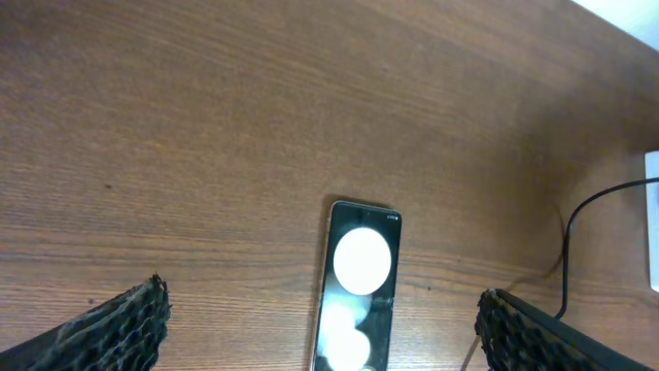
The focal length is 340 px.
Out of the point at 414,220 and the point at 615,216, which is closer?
the point at 414,220

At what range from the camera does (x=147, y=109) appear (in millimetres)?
240

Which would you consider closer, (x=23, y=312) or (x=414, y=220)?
(x=23, y=312)

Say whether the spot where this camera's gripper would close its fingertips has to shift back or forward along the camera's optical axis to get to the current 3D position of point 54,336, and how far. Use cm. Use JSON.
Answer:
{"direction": "back", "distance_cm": 3.2}

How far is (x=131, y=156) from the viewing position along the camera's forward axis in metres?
0.23

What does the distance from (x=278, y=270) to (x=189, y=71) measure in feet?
0.55

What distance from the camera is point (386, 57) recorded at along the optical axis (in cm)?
33.2

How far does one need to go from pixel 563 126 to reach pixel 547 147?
0.05m

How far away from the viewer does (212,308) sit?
242 mm

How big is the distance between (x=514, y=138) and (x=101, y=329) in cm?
42.9

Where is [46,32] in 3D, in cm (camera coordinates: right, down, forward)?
(-18.9, -10.3, 22.1)

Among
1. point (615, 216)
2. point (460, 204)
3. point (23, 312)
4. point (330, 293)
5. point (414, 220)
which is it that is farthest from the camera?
point (615, 216)

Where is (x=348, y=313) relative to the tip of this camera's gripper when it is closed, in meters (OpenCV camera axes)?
(0.016, 0.072, 0.181)

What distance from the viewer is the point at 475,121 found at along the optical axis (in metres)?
0.37

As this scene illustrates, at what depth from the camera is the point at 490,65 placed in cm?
39.2

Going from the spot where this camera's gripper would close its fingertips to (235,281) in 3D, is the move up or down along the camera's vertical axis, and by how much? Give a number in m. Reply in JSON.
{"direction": "down", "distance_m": 0.038}

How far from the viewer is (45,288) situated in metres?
0.20

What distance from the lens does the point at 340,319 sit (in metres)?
0.27

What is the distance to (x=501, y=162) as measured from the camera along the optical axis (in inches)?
14.96

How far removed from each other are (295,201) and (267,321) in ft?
0.31

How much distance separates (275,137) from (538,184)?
0.32m

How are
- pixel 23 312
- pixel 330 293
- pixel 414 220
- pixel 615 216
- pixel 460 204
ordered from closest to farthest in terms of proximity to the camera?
pixel 23 312, pixel 330 293, pixel 414 220, pixel 460 204, pixel 615 216

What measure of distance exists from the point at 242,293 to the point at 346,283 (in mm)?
84

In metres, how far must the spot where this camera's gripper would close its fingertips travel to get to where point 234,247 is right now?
0.17

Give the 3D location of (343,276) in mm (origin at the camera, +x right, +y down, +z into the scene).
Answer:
(11, 75, 277)

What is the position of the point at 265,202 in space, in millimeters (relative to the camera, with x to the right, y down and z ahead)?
(-52, 13, 266)

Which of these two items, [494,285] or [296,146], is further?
[494,285]
